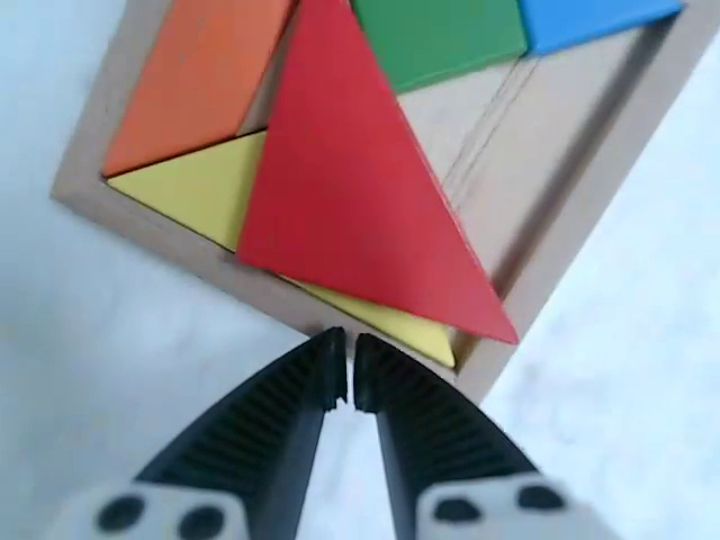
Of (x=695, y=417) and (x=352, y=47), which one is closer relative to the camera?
(x=352, y=47)

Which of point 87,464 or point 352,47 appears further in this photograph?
point 87,464

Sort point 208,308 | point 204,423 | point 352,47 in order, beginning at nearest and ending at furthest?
point 204,423 → point 352,47 → point 208,308

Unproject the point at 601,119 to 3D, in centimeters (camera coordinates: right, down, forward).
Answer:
(5.6, -3.7, 12.3)

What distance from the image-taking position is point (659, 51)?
11.6cm

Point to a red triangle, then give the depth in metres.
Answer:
(348, 191), 0.122 metres

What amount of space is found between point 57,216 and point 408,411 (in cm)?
10.4

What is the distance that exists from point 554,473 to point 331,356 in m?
0.075

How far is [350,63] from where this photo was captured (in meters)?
0.117

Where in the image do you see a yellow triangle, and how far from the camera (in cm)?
[191,191], 12.9 cm

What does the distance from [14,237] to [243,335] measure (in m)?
0.065

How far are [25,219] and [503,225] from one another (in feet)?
0.407

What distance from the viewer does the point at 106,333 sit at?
0.458 ft

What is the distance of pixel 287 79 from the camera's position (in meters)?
0.118

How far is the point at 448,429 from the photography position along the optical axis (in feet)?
0.310

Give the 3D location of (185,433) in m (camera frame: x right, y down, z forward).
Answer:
(-0.034, 0.030, 0.093)

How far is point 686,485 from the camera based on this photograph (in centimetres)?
14.3

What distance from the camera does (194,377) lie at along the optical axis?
0.142 m

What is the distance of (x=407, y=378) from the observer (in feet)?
0.363
